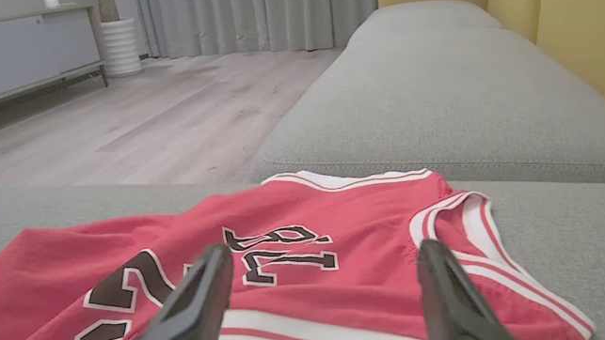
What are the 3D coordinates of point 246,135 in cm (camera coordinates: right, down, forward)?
(-21.7, -13.1, 185.9)

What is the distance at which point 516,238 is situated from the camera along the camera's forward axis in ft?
1.02

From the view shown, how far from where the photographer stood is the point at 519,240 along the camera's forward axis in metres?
0.31

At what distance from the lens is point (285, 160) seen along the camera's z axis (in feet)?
2.10

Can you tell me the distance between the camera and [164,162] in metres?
1.67

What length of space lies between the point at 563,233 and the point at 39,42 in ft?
9.30

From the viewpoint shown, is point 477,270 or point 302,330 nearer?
point 302,330

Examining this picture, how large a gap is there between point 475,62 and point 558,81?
186 millimetres

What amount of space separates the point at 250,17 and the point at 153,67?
863 mm

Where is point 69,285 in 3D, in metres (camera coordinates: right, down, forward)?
(-0.138, 0.069, 0.272)

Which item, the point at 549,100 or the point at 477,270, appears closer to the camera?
the point at 477,270

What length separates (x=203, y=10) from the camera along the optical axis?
3939mm

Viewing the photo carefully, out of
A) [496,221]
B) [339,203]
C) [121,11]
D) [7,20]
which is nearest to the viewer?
[496,221]

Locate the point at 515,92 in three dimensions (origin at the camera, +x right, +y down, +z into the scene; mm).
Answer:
(338, -122, 739)

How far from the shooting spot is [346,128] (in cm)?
66.8

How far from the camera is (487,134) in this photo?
601mm

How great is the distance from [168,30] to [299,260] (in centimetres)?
412.3

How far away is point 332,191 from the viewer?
404mm

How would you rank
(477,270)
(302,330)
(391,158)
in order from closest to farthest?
(302,330)
(477,270)
(391,158)

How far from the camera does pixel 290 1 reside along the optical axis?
373.5cm

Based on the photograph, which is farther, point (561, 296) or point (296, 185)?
point (296, 185)

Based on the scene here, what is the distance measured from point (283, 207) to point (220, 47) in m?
3.85

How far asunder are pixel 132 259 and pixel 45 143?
2.03 meters
